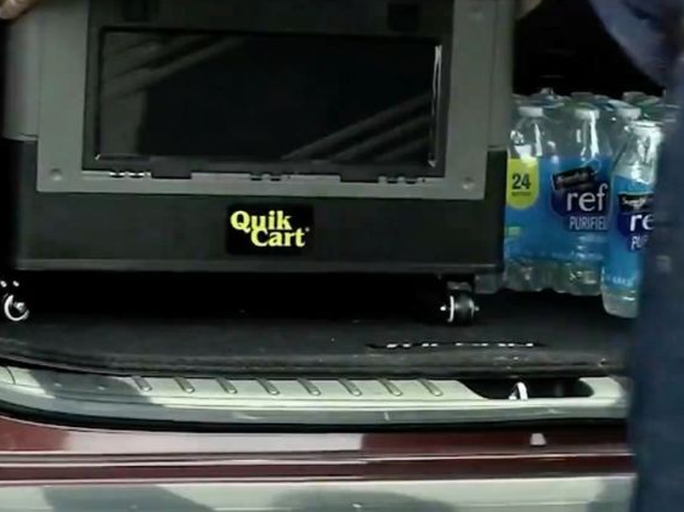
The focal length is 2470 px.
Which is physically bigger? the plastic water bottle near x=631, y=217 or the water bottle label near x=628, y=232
the plastic water bottle
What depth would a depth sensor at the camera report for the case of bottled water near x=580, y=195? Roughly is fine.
8 ft
